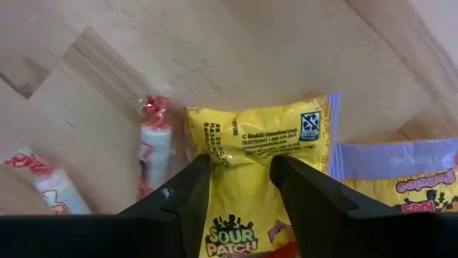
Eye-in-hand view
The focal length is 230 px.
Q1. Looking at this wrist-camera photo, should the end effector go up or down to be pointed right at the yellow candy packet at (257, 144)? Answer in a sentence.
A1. The answer is up.

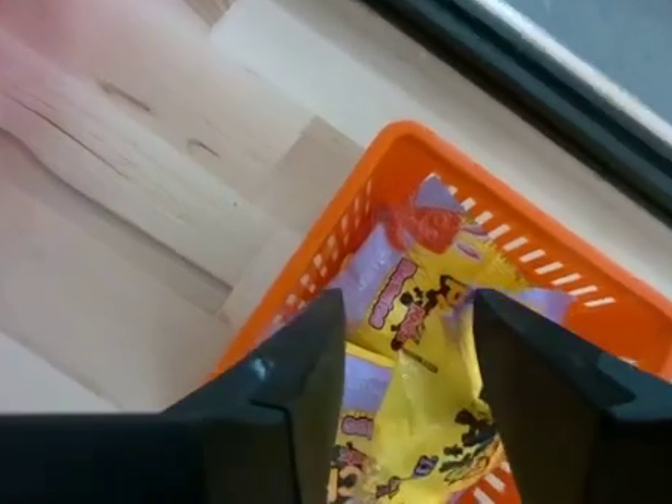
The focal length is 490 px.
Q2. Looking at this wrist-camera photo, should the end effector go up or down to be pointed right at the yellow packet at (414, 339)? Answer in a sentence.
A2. The answer is down.

